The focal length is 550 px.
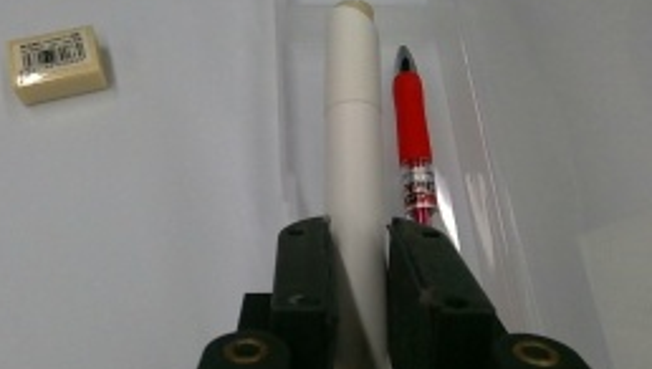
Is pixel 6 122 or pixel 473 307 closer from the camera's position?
pixel 473 307

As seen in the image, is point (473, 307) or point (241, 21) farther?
point (241, 21)

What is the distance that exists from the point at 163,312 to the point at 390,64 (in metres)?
0.13

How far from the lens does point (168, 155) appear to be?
204 millimetres

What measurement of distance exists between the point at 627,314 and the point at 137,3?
0.21 m

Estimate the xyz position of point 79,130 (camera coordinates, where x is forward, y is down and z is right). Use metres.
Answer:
(0.205, -0.020, -0.093)

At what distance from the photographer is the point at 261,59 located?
22.8 cm

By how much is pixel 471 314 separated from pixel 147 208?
0.493ft

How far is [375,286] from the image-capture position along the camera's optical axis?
0.304 feet

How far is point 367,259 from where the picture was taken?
9.4 cm

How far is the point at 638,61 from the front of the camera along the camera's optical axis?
6.72 inches

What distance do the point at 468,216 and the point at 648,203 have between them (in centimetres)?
6.2

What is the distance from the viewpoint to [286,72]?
0.23 metres

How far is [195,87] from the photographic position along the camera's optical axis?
8.62 inches

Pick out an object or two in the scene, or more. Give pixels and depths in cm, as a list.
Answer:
- white pen [350, 135]: 10.1 cm

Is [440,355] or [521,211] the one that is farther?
[521,211]

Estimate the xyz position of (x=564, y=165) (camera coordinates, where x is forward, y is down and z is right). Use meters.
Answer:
(0.216, -0.007, 0.092)

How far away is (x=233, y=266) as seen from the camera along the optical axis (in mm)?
186
